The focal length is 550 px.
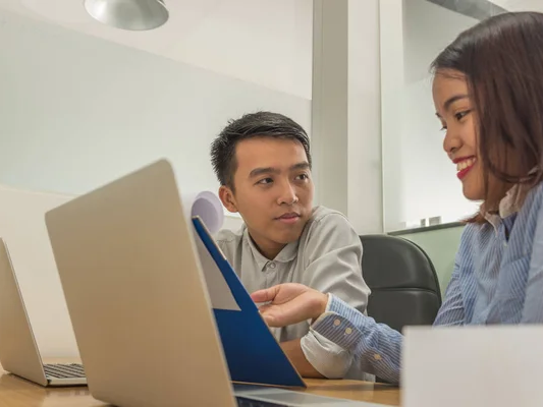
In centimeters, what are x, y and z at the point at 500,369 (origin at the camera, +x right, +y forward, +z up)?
(10, 24, -7)

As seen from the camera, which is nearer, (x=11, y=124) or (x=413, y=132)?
(x=11, y=124)

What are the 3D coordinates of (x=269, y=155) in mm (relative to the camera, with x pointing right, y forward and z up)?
(-5, 1286, 114)

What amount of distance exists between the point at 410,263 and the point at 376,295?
0.39ft

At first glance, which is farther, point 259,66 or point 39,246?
point 259,66

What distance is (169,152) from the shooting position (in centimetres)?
189

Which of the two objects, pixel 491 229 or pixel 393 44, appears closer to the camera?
pixel 491 229

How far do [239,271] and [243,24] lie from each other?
124 centimetres

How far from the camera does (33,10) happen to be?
65.8 inches

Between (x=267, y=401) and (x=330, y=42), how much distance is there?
1815mm

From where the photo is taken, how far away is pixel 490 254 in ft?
2.90

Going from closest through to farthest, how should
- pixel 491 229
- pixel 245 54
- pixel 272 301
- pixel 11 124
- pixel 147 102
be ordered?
pixel 272 301
pixel 491 229
pixel 11 124
pixel 147 102
pixel 245 54

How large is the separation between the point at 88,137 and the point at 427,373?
1616 millimetres

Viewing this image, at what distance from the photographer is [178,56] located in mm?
1974

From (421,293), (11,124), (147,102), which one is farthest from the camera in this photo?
(147,102)

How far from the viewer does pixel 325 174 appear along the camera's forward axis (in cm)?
203

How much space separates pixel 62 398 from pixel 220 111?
153 centimetres

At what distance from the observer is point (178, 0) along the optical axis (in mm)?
2043

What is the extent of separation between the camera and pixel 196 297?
0.38m

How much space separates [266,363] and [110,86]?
1.37 meters

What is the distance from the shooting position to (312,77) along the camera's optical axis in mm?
2178

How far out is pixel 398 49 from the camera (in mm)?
2146

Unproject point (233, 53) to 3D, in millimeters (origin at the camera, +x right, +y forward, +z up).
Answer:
(-148, 2147, 592)
